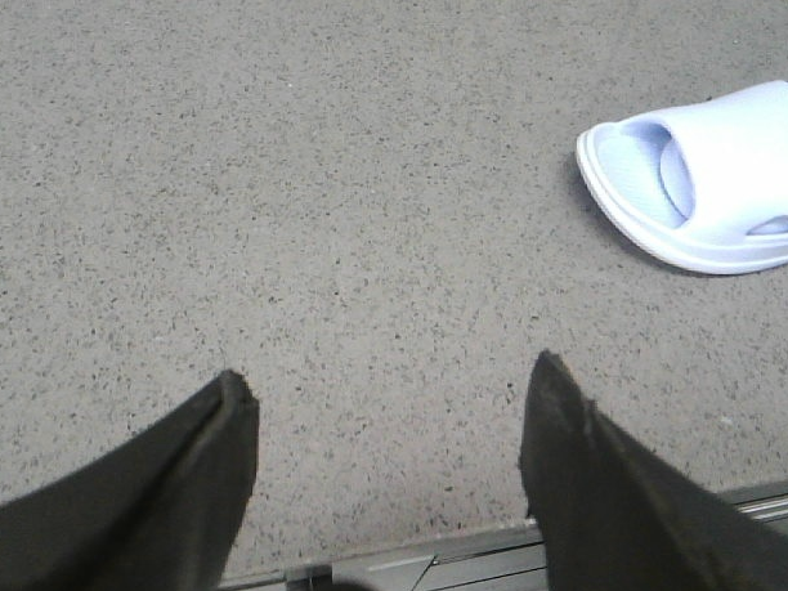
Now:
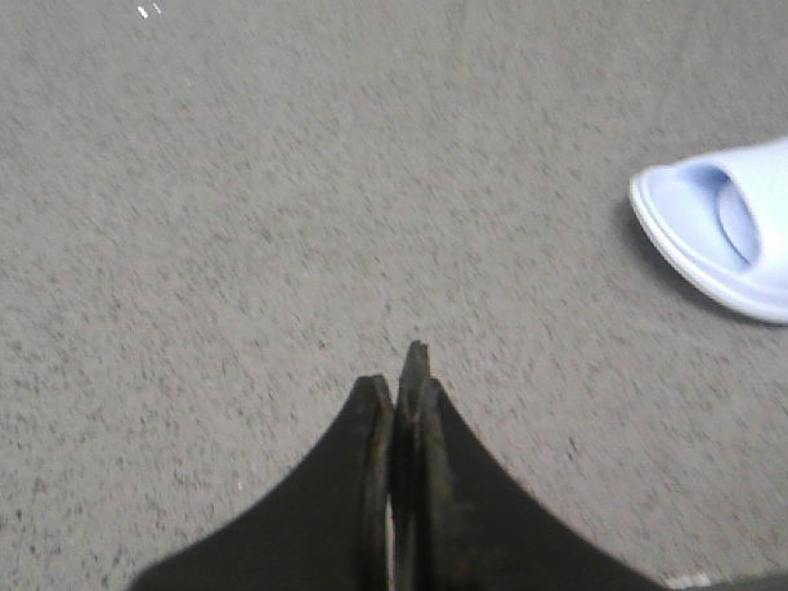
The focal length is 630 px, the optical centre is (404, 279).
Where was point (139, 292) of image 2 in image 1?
[85, 248]
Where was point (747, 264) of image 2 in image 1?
[683, 220]
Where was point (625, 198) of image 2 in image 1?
[572, 153]
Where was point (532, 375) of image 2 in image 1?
[476, 327]
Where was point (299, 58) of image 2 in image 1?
out of view
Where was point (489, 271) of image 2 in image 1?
[438, 224]
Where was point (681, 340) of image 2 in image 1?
[618, 291]
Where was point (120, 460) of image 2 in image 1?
[73, 415]
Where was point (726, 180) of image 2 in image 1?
[669, 138]
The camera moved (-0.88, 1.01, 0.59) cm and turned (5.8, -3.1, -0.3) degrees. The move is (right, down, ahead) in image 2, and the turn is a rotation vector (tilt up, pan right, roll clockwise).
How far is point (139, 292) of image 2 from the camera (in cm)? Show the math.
Match in image 1: (85, 248)
Lens distortion: small
Corrected for the turn = (85, 248) rotated by (-5.8, 3.1, 0.3) degrees = (127, 310)
Shift in y = 310 − 292 = 18 px
Pixels from centre = 310 − 279 = 31 px
Depth = (focal length × move down − pixels from centre × move ahead) ÷ shift = (630 × 1.01 − 31 × 0.59) ÷ 18 = (636.3 − 18.29) ÷ 18 = 618.01 ÷ 18 = 34.3 cm
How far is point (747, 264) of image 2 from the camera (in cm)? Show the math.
Match in image 1: (683, 220)
Lens distortion: small
Corrected for the turn = (683, 220) rotated by (-5.8, 3.1, 0.3) degrees = (724, 285)
Shift in x = 724 − 747 = -23 px
Pixels from centre = 724 − 404 = 320 px
Depth = (focal length × move right − pixels from centre × move ahead) ÷ shift = (630 × (-0.88) − 320 × 0.59) ÷ (-23) = (-554.4 − 188.8) ÷ (-23) = -743.2 ÷ (-23) = 32.3 cm
